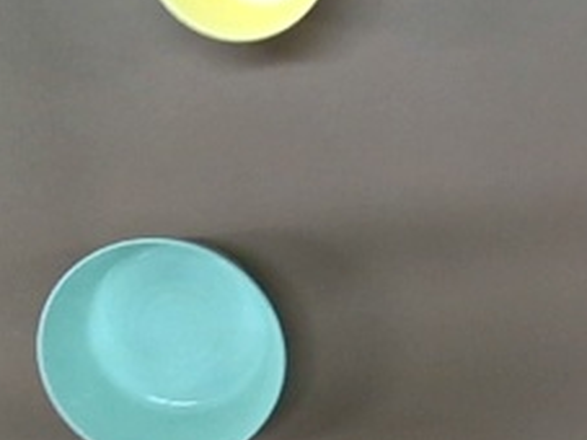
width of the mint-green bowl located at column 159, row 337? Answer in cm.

12.5 cm.

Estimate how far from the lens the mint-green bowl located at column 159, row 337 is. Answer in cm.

53.4 cm.

